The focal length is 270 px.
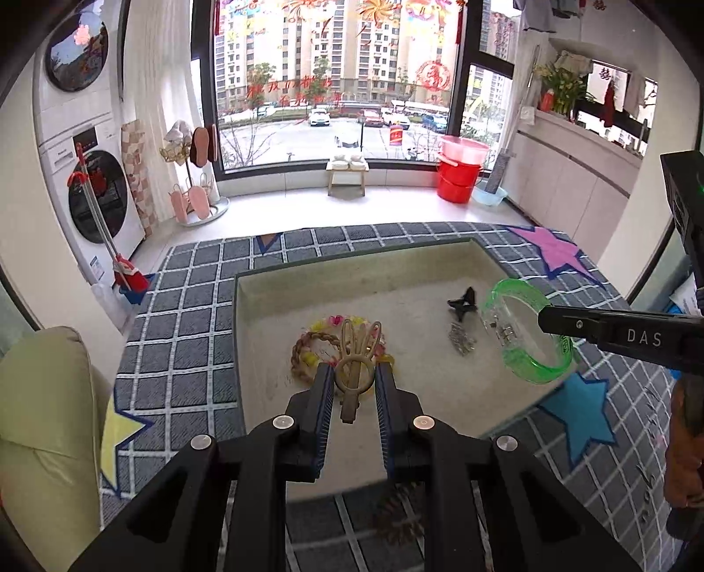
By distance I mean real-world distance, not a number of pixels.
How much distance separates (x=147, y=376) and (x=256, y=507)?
23.5 cm

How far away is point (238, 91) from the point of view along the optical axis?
1.265 m

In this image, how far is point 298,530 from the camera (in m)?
0.129

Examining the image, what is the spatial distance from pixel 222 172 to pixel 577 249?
79.35 inches

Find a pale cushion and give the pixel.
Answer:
(39, 418)

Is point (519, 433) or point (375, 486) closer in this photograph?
point (375, 486)

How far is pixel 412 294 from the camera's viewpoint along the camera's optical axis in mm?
287

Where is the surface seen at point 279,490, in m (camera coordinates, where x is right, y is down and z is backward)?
(-0.019, 0.046, -0.053)

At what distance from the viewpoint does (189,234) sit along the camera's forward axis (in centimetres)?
136.7

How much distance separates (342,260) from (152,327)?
0.732 ft

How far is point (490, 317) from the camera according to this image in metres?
0.154

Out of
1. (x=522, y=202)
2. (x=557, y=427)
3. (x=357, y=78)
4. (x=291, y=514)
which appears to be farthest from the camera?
(x=522, y=202)

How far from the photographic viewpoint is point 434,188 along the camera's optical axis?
6.398 feet

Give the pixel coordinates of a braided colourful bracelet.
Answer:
[303, 352]

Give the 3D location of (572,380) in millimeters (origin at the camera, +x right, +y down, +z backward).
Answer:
(232, 85, -212)

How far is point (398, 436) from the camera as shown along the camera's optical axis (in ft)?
0.246

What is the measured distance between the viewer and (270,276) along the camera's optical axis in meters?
0.264

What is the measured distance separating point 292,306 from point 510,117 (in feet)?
7.322

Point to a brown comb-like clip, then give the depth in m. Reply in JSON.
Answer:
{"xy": [400, 515], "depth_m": 0.140}

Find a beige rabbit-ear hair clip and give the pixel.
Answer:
(356, 365)

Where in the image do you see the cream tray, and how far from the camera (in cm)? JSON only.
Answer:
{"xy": [352, 268], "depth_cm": 28.6}

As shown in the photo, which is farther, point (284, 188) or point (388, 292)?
point (284, 188)
